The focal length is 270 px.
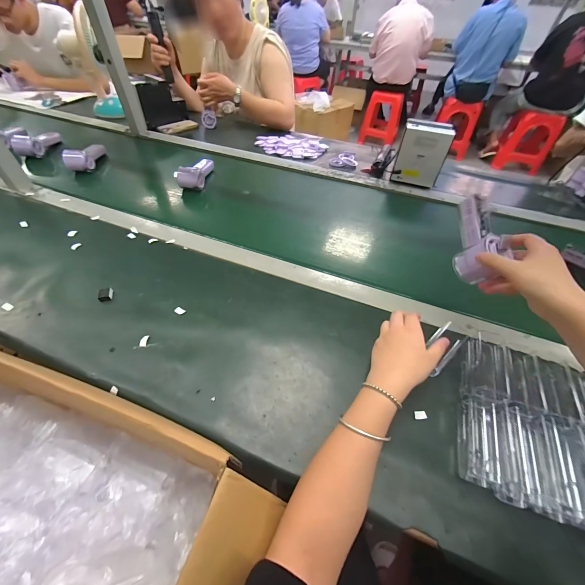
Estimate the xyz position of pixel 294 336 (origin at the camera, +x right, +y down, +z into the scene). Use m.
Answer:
(0.003, 0.076, 0.468)

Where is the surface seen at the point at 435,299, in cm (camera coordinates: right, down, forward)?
(34.6, 1.8, 65.3)

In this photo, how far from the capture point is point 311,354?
1.447ft

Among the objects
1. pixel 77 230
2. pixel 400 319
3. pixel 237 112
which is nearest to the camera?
pixel 400 319

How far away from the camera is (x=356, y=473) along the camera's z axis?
0.299 metres

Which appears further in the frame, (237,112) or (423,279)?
(237,112)

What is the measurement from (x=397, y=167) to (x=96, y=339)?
0.844 m

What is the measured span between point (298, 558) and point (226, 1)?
145.5 cm

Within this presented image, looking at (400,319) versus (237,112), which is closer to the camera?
(400,319)

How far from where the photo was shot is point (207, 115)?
1.060 meters

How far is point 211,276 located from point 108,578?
16.36 inches

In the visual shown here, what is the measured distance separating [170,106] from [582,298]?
130.8cm

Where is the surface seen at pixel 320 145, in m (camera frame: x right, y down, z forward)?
(0.104, -0.541, 0.994)

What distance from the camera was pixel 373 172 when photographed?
86.3cm

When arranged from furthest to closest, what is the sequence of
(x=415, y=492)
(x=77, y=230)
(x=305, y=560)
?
(x=77, y=230) → (x=415, y=492) → (x=305, y=560)

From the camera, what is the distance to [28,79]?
1233 mm

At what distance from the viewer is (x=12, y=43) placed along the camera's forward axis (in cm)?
129.2

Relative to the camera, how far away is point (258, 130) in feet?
3.881

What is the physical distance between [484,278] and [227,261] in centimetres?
45.6

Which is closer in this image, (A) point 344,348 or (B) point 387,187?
(A) point 344,348

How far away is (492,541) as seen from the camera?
31.3 centimetres

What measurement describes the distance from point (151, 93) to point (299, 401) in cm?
118.5

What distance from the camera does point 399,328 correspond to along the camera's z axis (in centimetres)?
39.8
